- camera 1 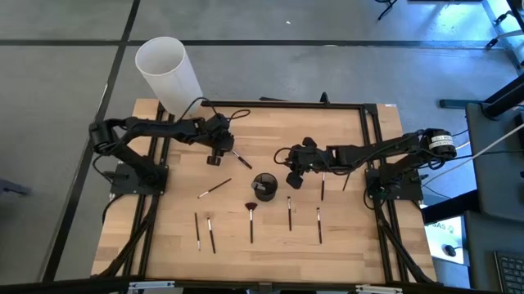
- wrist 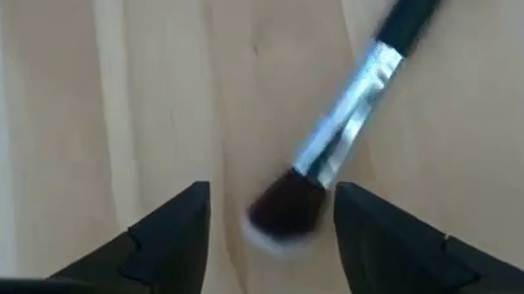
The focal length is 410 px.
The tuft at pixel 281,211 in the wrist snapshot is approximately 21 millimeters in width.
